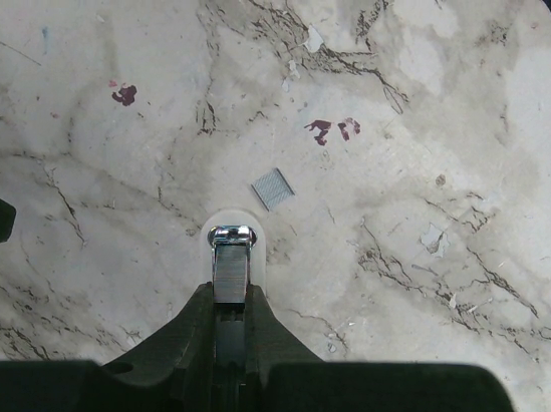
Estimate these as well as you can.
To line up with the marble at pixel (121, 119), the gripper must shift left.
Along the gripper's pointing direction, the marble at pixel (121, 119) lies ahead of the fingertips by 2.3 inches.
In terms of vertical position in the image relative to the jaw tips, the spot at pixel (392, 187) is further up.
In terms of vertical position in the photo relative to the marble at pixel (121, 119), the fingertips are further down.
